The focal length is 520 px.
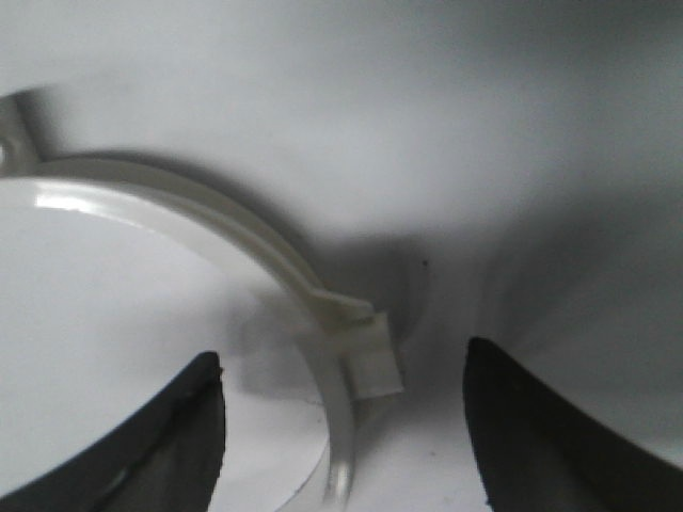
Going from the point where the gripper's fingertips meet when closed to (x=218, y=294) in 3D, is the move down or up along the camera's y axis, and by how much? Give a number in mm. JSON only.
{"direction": "up", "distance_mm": 19}

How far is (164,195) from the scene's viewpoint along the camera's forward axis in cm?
11.0

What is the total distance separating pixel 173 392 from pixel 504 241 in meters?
0.079

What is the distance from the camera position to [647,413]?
5.39 inches

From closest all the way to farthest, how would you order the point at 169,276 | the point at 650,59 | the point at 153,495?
the point at 153,495
the point at 650,59
the point at 169,276

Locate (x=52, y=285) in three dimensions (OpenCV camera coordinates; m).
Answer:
(-0.071, 0.010, 0.133)

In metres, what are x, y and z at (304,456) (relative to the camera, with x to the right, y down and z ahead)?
(-0.009, 0.058, 0.145)

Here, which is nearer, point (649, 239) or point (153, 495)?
point (153, 495)

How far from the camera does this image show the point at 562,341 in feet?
0.431

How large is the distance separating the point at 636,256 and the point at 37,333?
15.0cm

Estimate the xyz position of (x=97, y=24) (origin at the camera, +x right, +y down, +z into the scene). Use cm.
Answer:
(-5.1, -4.7, 11.3)

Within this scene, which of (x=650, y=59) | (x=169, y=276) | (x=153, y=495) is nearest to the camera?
(x=153, y=495)

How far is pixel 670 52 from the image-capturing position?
0.360ft

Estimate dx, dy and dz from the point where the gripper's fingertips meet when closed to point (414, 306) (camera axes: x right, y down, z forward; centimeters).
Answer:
(1.6, -1.6, 1.4)

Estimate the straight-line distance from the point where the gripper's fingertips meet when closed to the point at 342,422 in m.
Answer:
0.010

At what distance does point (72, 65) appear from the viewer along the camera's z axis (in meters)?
0.116

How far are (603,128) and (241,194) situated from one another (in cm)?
8.2

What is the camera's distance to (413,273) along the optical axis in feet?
0.419

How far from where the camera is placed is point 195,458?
93 millimetres

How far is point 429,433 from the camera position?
0.142 meters

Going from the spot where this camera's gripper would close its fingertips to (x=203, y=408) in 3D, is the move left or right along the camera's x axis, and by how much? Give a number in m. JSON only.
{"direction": "left", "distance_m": 0.028}

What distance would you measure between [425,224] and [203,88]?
5.9 centimetres

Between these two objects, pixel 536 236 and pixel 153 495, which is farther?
pixel 536 236

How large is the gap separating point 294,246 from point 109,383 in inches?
2.52

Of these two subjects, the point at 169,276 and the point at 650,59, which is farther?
the point at 169,276

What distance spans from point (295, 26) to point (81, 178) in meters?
0.055

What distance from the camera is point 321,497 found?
14.8 centimetres
